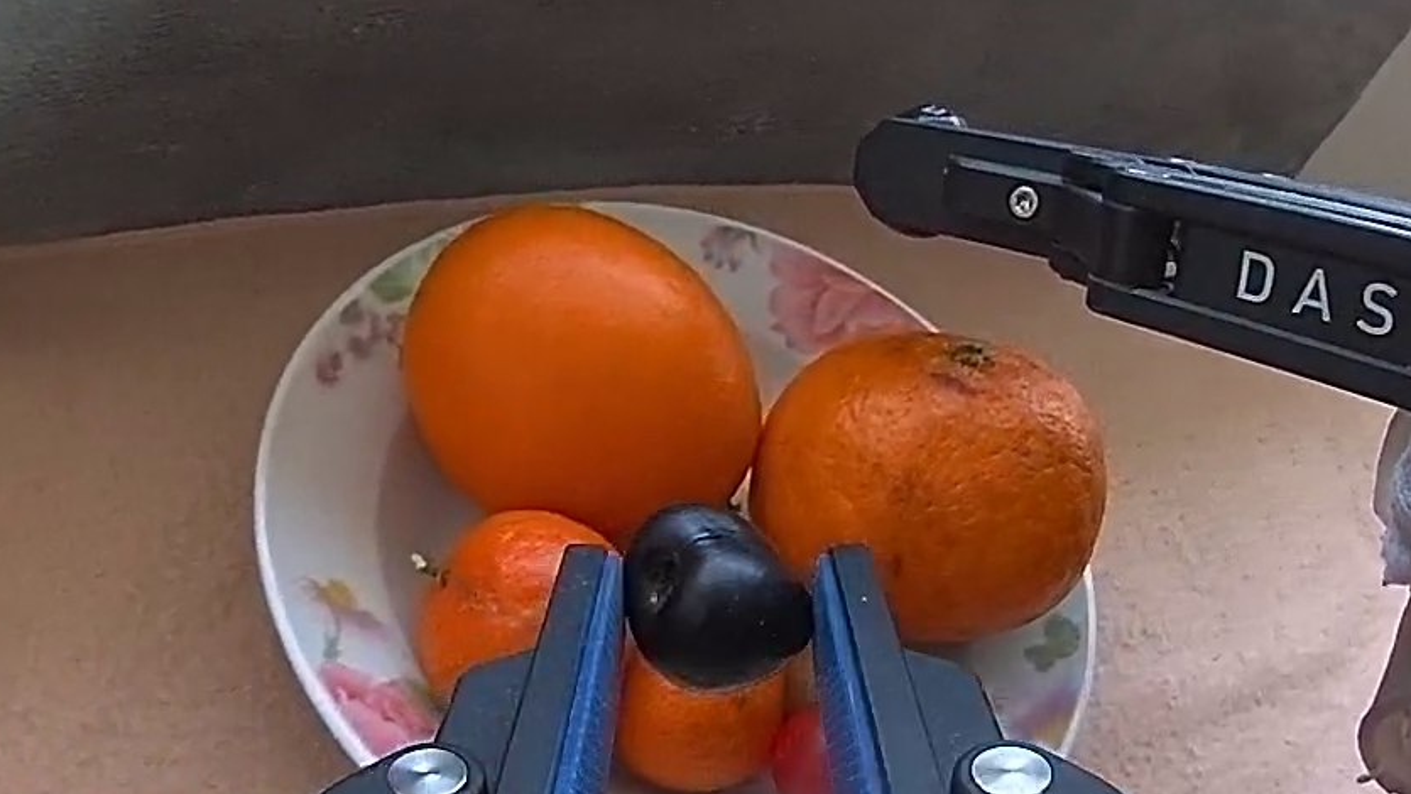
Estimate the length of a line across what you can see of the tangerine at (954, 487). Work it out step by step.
Actual size ≈ 6.6 cm
Edge pixels: (789, 384), (1082, 567)
Size in the image = √((1082 − 789)² + (567 − 384)²) = 345 px
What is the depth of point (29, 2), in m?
0.16
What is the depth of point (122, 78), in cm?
18.1
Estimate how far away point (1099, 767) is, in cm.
21.4
